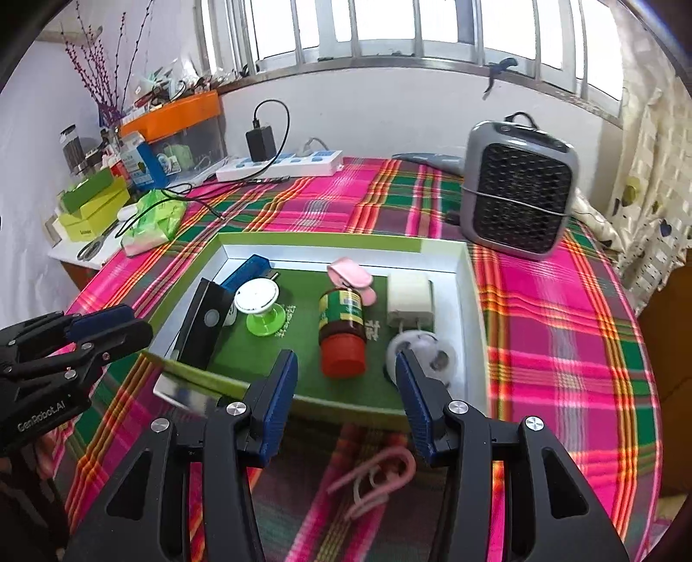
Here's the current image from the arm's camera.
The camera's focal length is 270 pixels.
the red cap located at (342, 350) width, estimated (cm):
2.6
depth reading for the pink clip located at (395, 480) (cm):
10.7
range the pink clip located at (395, 480) to the red cap located at (342, 350) (cm):
8.0
farther object (the grey heater located at (520, 178) | the red cap located at (342, 350)):
grey heater
